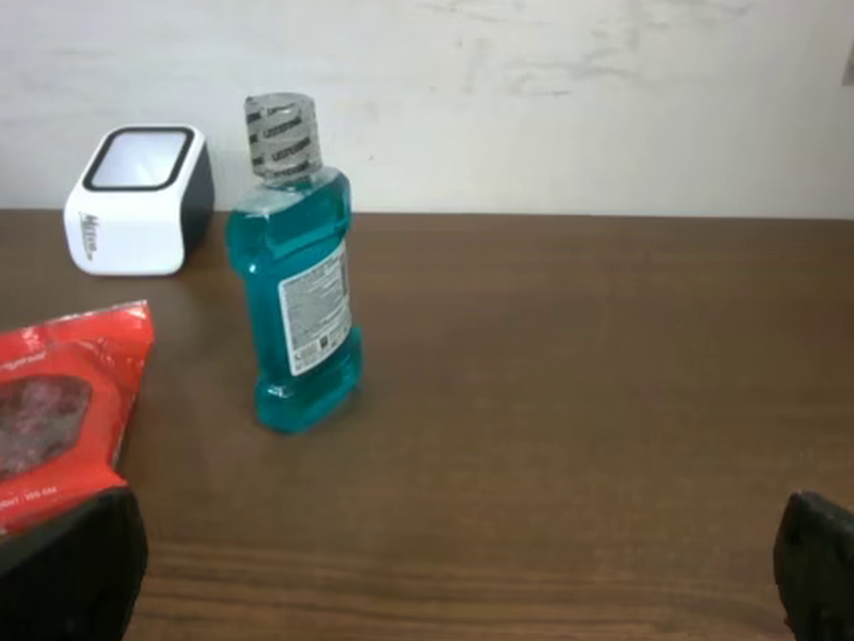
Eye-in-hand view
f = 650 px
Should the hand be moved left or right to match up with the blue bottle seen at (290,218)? Left, as far as I can tell.
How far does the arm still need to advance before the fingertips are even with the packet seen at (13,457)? 16.6 cm.
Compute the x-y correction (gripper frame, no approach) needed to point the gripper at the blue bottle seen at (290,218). It's 7.8 cm to the left and 2.6 cm down in the gripper's frame.
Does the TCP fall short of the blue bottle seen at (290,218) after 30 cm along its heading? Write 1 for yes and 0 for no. 0
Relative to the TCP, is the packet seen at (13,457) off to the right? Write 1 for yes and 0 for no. 0
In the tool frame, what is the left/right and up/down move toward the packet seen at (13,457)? The sideways and vertical offset from the gripper's axis to the packet seen at (13,457) is 20.7 cm to the left and 12.6 cm down.
